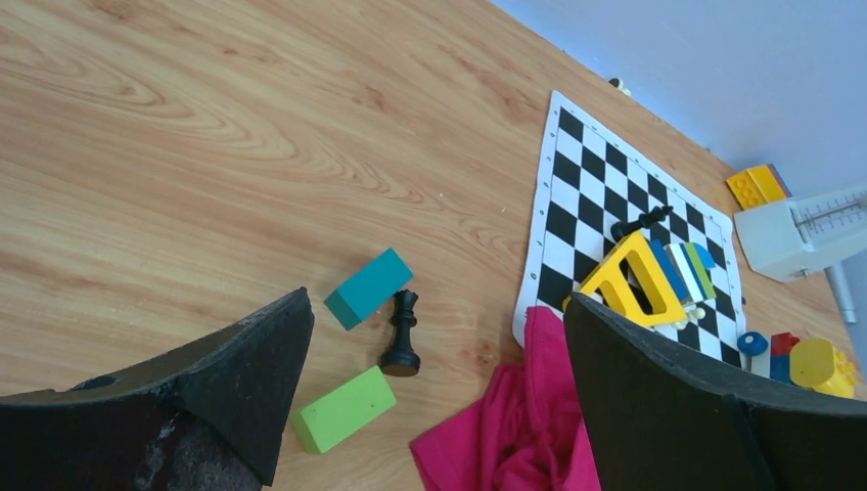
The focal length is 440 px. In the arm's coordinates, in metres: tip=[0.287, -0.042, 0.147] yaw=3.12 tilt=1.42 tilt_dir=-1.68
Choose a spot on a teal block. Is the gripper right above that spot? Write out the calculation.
Teal block: at (374, 283)
Going straight down, the gripper lands at: (320, 380)
Offset right in the picture ~ 0.019 m
Offset up in the picture ~ 0.056 m
Picture right, in the arm's axes = (cos(yaw), sin(yaw)) = (cos(3.12), sin(3.12)) = (-1.000, 0.022)
Picture up, in the arm's axes = (-sin(yaw), cos(yaw)) = (-0.022, -1.000)
Move = offset right * picture right + offset up * picture up = 0.019 * (-1.000, 0.022) + 0.056 * (-0.022, -1.000) = (-0.020, -0.056) m
Target = tip + move = (0.287, -0.042) + (-0.020, -0.056) = (0.267, -0.098) m
Length of the move = sqrt((-0.020)**2 + (-0.056)**2) = 0.059 m
Lined up (within 0.02 m)? 0.059 >= 0.02, so no
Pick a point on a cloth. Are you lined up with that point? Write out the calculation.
Cloth: at (513, 445)
Going straight down, the gripper lands at: (320, 380)
Offset right in the picture ~ 0.127 m
Offset up in the picture ~ -0.030 m
Picture right, in the arm's axes = (cos(yaw), sin(yaw)) = (cos(3.12), sin(3.12)) = (-1.000, 0.022)
Picture up, in the arm's axes = (-sin(yaw), cos(yaw)) = (-0.022, -1.000)
Move = offset right * picture right + offset up * picture up = 0.127 * (-1.000, 0.022) + (-0.030) * (-0.022, -1.000) = (-0.126, 0.033) m
Target = tip + move = (0.287, -0.042) + (-0.126, 0.033) = (0.161, -0.009) m
Length of the move = sqrt((-0.126)**2 + 0.033**2) = 0.130 m
Lined up (within 0.02 m)? 0.130 >= 0.02, so no
